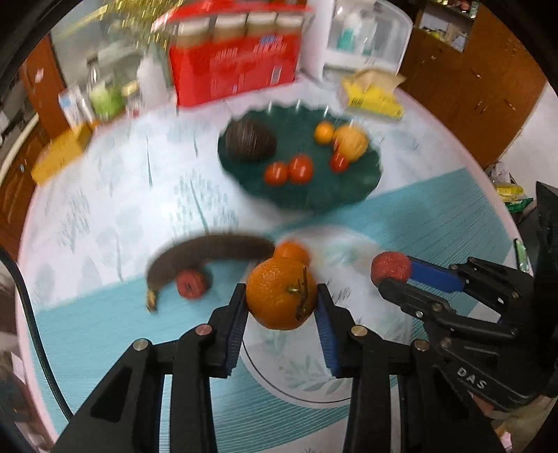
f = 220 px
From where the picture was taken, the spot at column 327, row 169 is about 28.6 centimeters away.
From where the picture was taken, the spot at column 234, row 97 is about 38.5 centimeters away.
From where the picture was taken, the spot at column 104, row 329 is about 17.2 centimeters away.
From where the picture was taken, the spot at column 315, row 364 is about 18.0 centimeters away.
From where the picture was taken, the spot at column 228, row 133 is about 24.6 centimeters away.
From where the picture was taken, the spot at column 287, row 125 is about 32.7 centimeters away.
